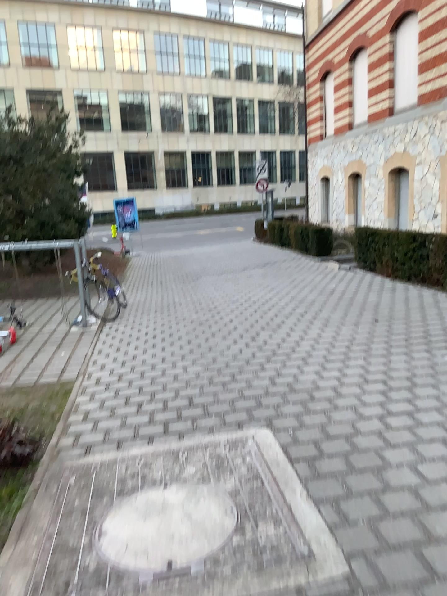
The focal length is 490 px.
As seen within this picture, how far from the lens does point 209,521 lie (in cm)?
229

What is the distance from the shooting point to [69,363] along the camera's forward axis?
4.87m

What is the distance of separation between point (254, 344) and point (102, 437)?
2.07 m

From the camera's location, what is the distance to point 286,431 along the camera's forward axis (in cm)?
315

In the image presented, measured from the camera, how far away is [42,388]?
4.19 meters

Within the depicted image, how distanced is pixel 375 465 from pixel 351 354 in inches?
74.2

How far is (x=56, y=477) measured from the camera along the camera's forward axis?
2818 mm

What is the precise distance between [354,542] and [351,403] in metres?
1.48

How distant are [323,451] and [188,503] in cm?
86

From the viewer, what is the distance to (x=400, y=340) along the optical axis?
15.4 ft

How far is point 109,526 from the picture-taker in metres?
2.32

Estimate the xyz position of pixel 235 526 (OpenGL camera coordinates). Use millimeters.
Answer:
(57, -1064, -2242)

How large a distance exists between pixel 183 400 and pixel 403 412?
158 centimetres

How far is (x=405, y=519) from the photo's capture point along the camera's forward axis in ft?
7.21

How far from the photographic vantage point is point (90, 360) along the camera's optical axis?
4949mm

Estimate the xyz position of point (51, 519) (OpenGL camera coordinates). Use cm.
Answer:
(-83, -111, -241)

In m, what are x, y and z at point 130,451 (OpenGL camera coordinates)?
(-0.57, -0.99, -3.05)
